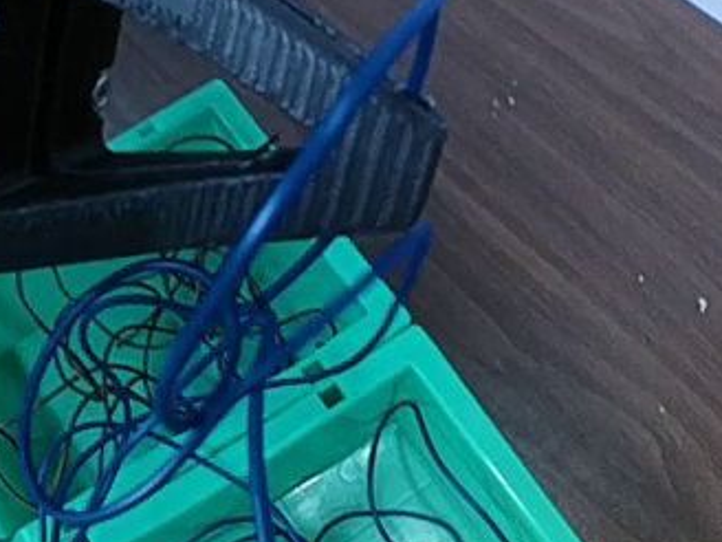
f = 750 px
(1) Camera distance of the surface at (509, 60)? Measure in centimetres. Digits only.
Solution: 37.6
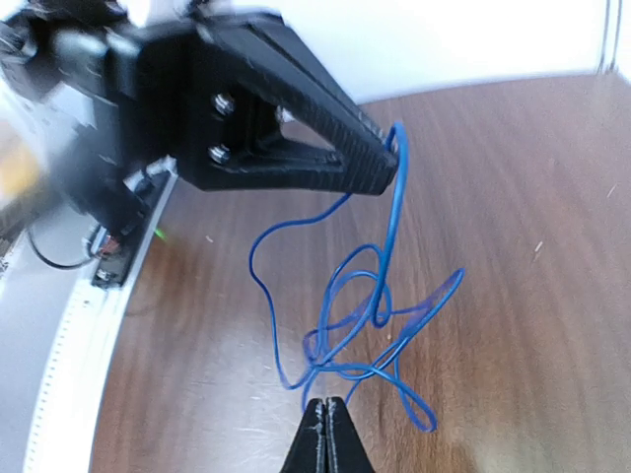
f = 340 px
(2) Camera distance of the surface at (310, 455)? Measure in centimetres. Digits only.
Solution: 6.3
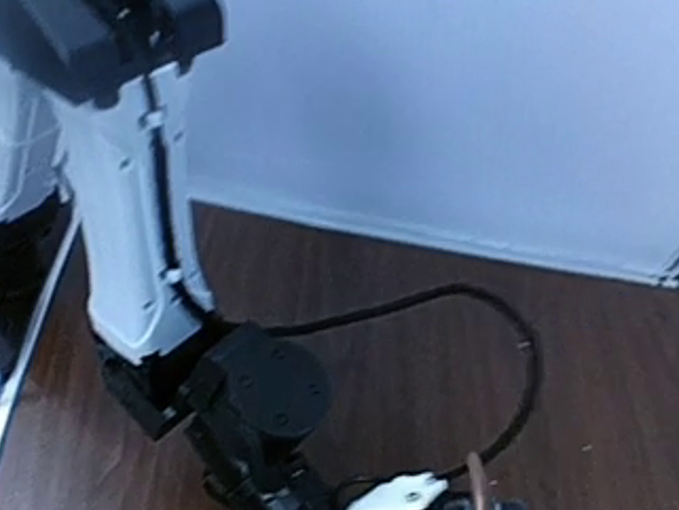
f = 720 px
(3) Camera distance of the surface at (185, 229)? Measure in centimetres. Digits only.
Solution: 38.3
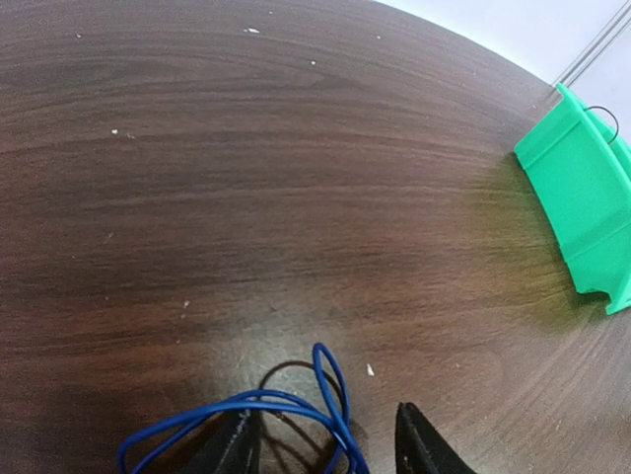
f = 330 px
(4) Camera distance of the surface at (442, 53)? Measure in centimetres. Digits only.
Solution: 33.4
